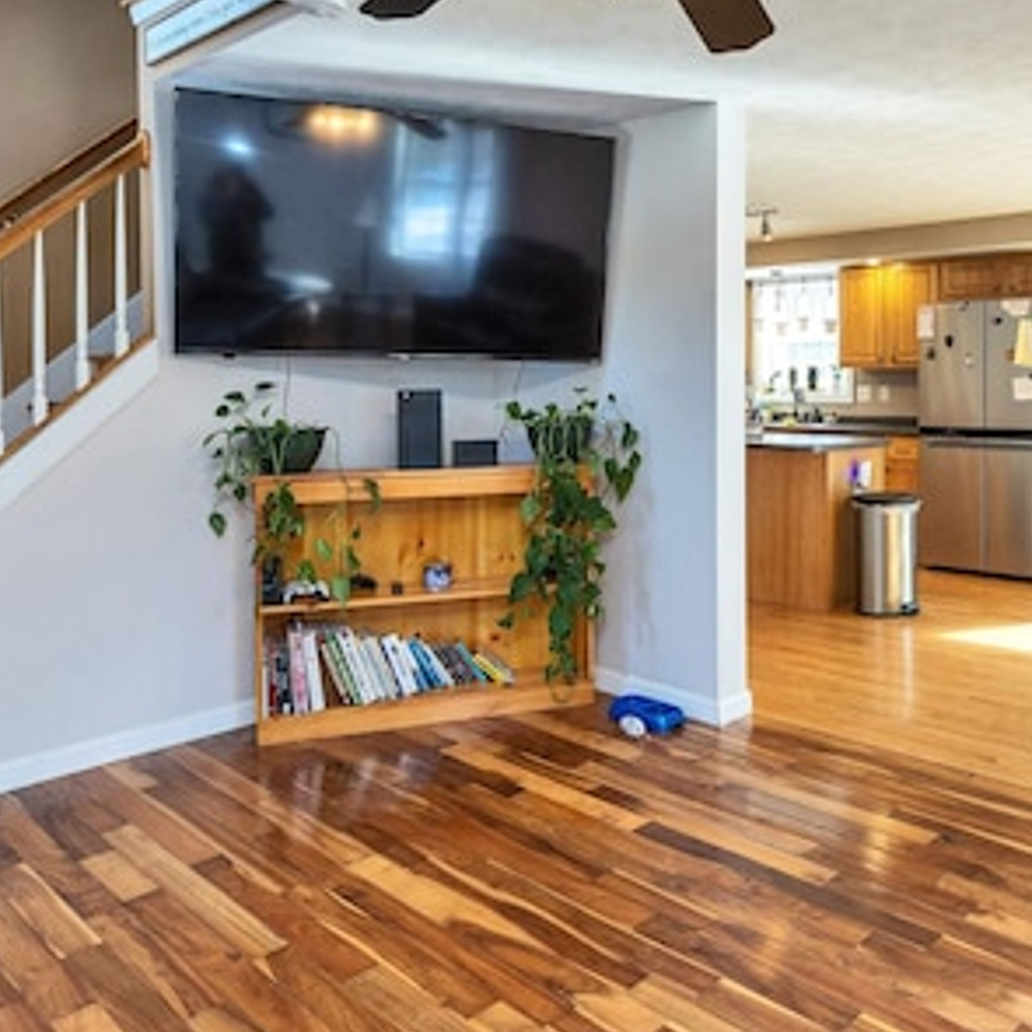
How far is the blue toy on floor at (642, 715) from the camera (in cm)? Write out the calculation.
Opposite edges: (608, 716), (685, 714)
Actual size ≈ 26.7 cm
Size in pixels = √((685 - 608)² + (716 - 714)²) = 77 px
Focal length ≈ 1010 px
Distance = focal length × actual size / size in pixels = 1010 × 26.7 / 77 = 350.2 cm
